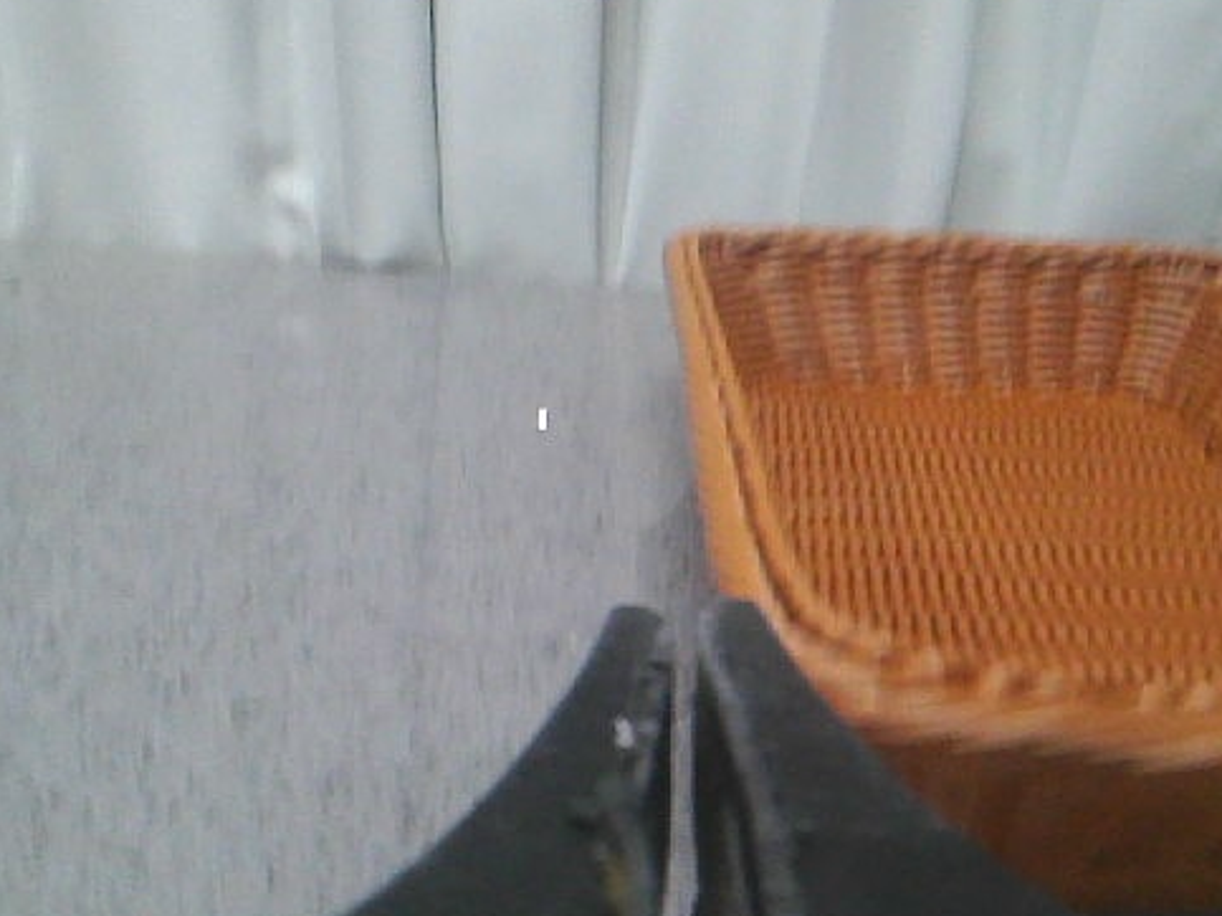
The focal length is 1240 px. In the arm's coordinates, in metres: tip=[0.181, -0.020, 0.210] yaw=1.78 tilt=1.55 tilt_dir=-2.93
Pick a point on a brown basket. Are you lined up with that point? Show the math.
Brown basket: at (1086, 499)
Going straight down, the gripper lands: below the image
Offset right in the image ≈ 0.151 m
Offset up in the image ≈ 0.276 m
Image right, in the arm's axes = (cos(yaw), sin(yaw)) = (cos(1.78), sin(1.78)) = (-0.208, 0.978)
Image up, in the arm's axes = (-sin(yaw), cos(yaw)) = (-0.978, -0.208)
Move = offset right × image right + offset up × image up = 0.151 × (-0.208, 0.978) + 0.276 × (-0.978, -0.208) = (-0.301, 0.090) m
Goal = tip + move = (0.181, -0.020) + (-0.301, 0.090) = (-0.120, 0.070) m
Length of the move = √((-0.301)² + 0.090²) = 0.314 m
Lined up (within 0.02 m)? 0.314 ≥ 0.02, so no
